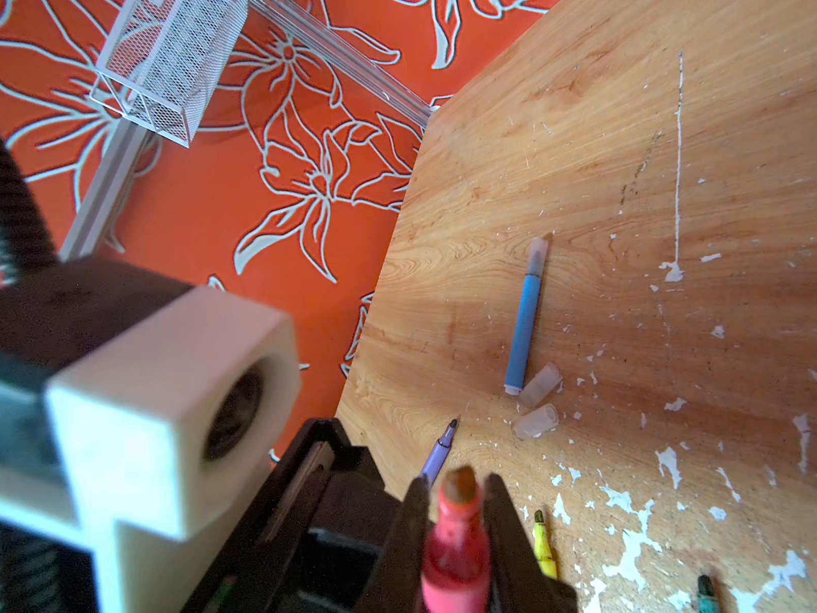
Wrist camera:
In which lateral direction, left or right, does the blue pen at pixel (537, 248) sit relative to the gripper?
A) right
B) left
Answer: A)
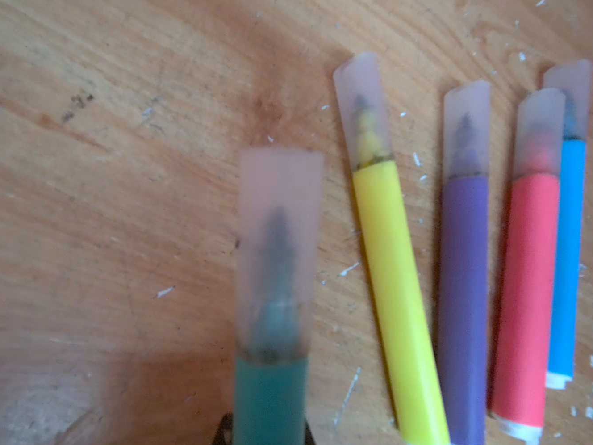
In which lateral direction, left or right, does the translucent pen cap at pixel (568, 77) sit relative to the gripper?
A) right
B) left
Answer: A)
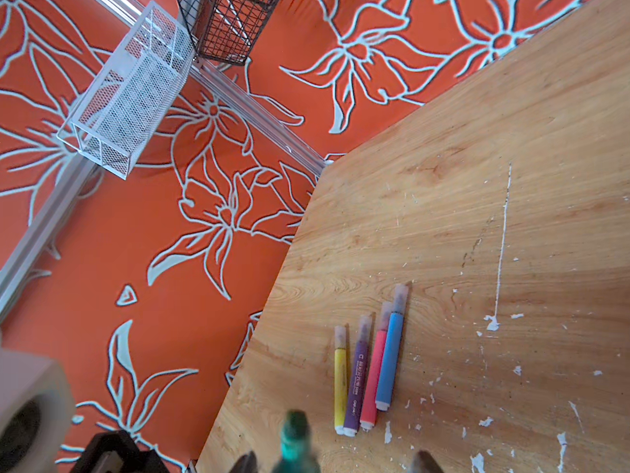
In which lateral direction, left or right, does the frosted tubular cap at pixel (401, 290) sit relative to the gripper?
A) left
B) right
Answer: B)
